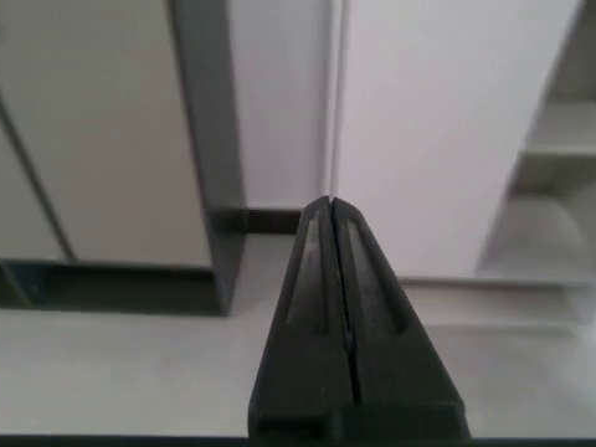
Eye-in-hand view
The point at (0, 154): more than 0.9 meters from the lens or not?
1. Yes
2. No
2
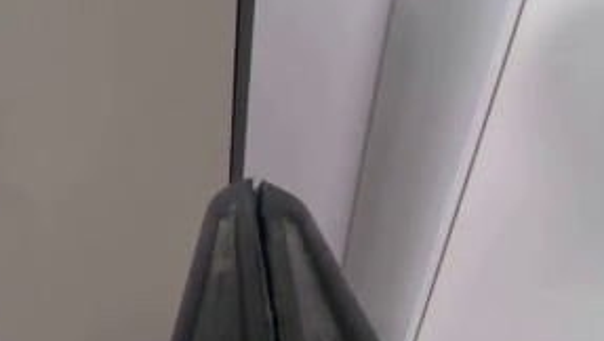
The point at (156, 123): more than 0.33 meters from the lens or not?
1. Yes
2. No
1
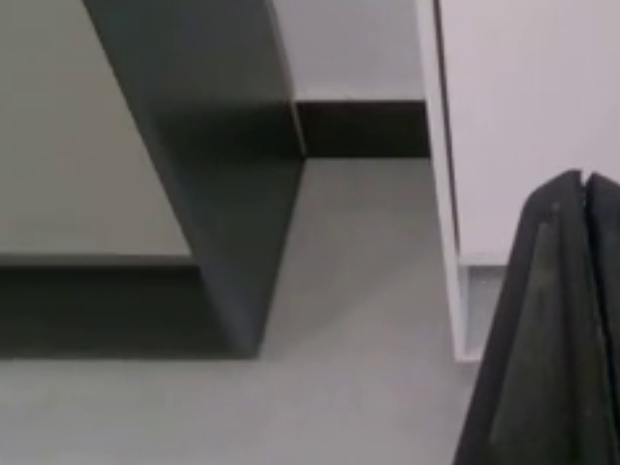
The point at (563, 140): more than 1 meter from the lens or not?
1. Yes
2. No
2
